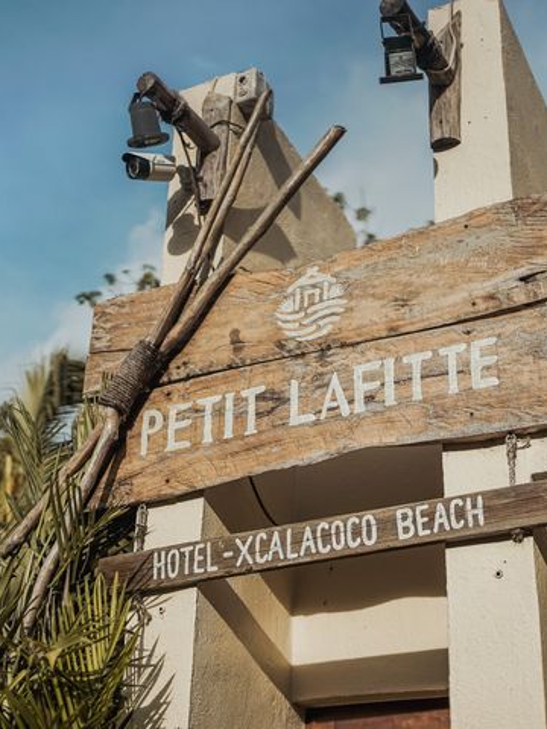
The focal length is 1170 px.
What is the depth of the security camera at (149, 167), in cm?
744.5
